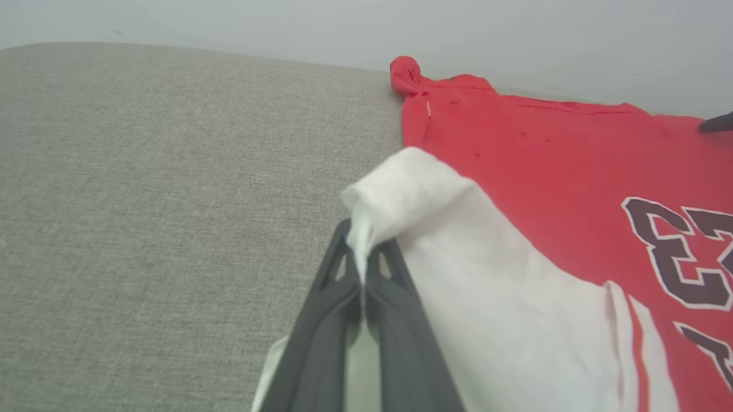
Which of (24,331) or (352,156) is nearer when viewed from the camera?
(24,331)

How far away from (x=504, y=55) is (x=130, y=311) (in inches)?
21.36

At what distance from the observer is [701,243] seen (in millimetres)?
225

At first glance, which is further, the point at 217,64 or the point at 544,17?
the point at 544,17

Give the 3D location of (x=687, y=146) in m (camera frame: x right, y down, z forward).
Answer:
(0.288, -0.053, 0.322)

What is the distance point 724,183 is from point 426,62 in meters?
0.379

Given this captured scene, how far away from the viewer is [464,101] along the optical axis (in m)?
0.316

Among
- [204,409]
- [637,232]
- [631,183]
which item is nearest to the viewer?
[204,409]

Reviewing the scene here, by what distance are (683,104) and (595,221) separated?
53.6 centimetres

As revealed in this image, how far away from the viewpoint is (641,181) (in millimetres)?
269

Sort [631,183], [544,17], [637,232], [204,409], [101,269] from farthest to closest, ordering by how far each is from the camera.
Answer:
[544,17] → [631,183] → [637,232] → [101,269] → [204,409]

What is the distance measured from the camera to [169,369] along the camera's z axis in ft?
0.484

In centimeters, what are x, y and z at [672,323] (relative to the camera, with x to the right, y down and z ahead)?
(15.3, 5.9, 18.1)

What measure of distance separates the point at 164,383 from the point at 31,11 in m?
0.624

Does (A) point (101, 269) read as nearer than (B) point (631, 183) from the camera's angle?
Yes

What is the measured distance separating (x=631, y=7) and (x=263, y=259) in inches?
22.99

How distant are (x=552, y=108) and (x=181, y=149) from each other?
30.5cm

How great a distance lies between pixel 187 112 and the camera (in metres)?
0.272

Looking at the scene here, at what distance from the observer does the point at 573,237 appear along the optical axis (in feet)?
0.709

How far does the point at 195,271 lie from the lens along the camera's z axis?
177 millimetres

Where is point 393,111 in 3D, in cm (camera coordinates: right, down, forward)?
(2.2, -7.6, 30.5)

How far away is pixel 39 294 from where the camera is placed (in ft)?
0.535

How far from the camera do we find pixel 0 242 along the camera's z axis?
0.589 feet
